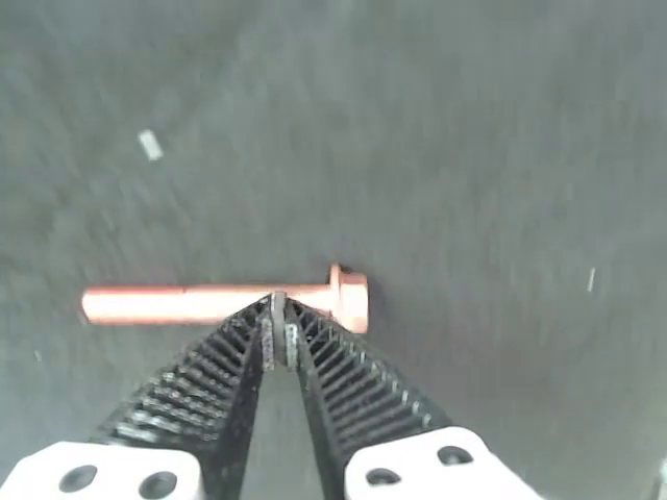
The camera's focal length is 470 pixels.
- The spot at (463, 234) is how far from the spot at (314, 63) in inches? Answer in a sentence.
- The direct distance between the spot at (314, 63) and the spot at (463, 234) works out to 2.7 inches.
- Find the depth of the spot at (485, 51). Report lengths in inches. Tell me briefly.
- The depth at the spot at (485, 51) is 4.9 inches.
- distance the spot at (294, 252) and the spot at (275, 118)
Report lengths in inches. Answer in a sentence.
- From the spot at (294, 252) to the spot at (275, 118) it is 1.7 inches.
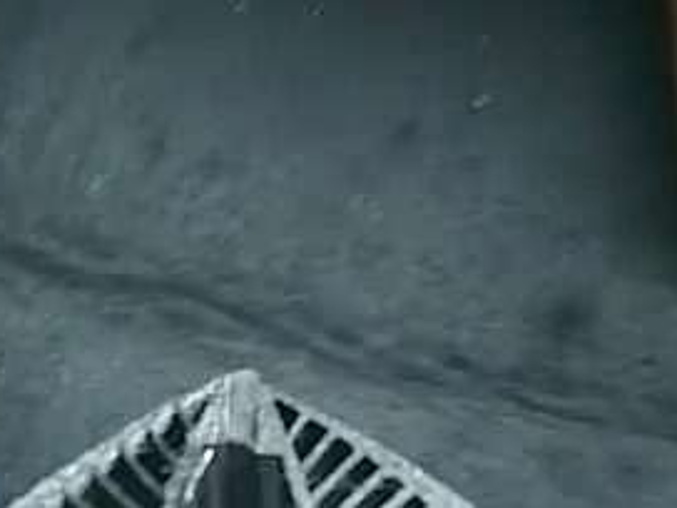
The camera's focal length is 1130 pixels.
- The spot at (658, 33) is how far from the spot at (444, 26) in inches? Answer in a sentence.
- The direct distance between the spot at (444, 26) and the spot at (658, 33) works out to 2.3 inches.
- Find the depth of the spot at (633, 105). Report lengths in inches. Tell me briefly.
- The depth at the spot at (633, 105) is 10.6 inches.
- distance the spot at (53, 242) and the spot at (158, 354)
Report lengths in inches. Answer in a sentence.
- From the spot at (53, 242) to the spot at (158, 354) it is 1.2 inches.
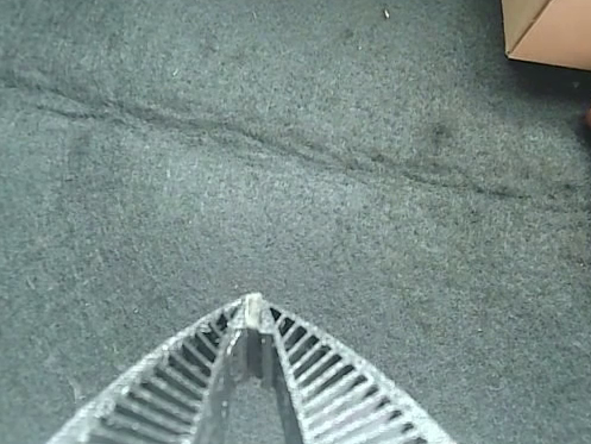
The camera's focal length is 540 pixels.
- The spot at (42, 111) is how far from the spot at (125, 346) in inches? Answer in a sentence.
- The direct distance between the spot at (125, 346) and the spot at (42, 111) works out to 3.3 inches.
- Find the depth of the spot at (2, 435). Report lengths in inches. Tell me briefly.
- The depth at the spot at (2, 435) is 5.7 inches.
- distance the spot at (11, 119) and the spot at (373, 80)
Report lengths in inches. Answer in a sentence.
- From the spot at (11, 119) to the spot at (373, 80) it is 5.0 inches.
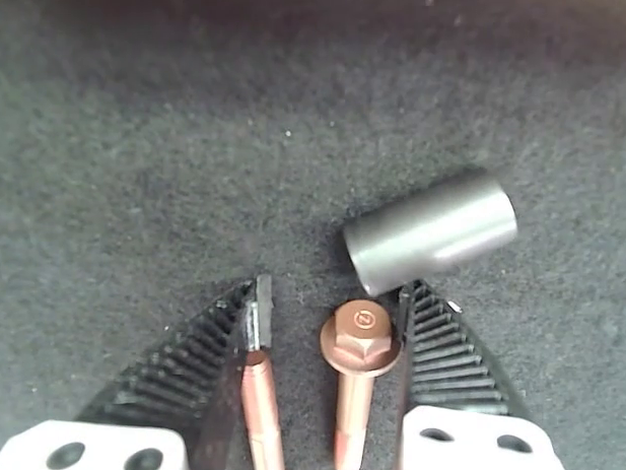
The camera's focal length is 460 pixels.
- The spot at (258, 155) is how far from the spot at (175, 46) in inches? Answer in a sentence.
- The direct distance between the spot at (175, 46) and the spot at (258, 155) works out to 1.3 inches.
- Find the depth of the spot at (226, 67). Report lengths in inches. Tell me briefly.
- The depth at the spot at (226, 67) is 4.4 inches.
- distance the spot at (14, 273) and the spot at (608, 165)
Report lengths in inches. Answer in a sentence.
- From the spot at (14, 273) to the spot at (608, 165) it is 6.9 inches.
